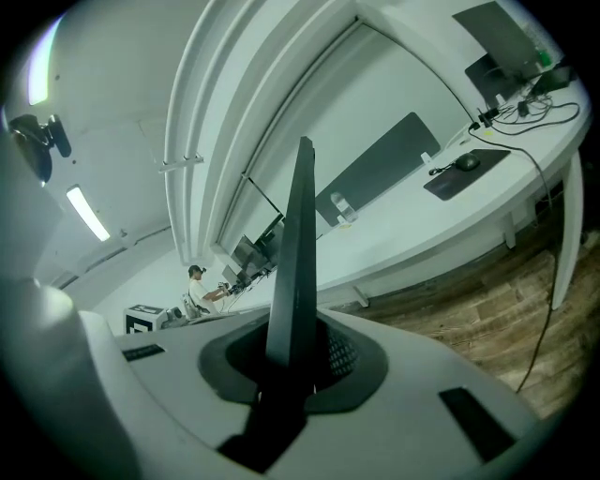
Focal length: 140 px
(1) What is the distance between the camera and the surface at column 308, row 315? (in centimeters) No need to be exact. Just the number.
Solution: 8
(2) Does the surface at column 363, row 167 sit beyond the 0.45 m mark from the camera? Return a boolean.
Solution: True
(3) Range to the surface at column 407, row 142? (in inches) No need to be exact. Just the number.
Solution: 20
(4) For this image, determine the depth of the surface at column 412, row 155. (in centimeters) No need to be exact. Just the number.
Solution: 54
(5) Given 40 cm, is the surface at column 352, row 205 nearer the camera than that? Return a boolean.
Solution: False
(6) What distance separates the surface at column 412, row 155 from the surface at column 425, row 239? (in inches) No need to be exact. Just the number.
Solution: 22
